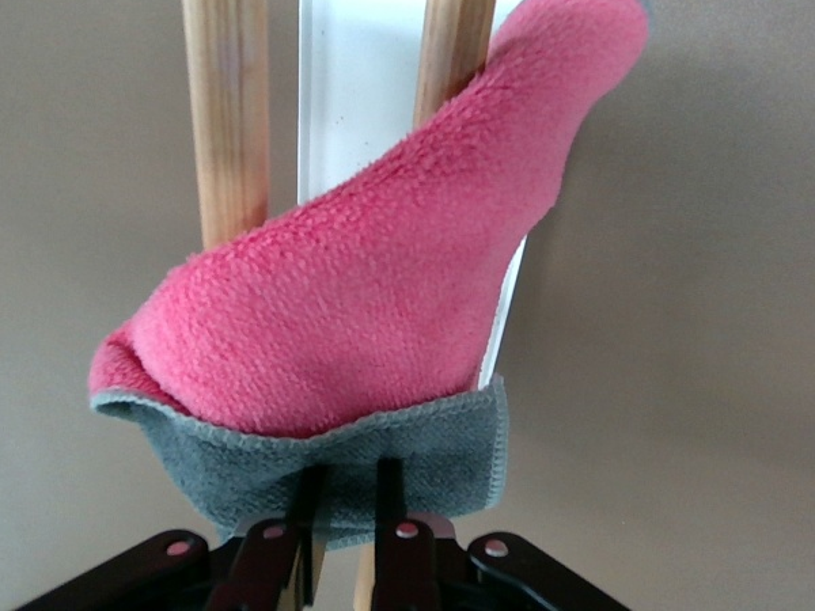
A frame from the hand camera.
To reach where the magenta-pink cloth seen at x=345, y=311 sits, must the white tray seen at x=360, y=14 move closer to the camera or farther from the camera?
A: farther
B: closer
B
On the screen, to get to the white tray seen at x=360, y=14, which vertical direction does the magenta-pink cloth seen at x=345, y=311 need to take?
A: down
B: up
B
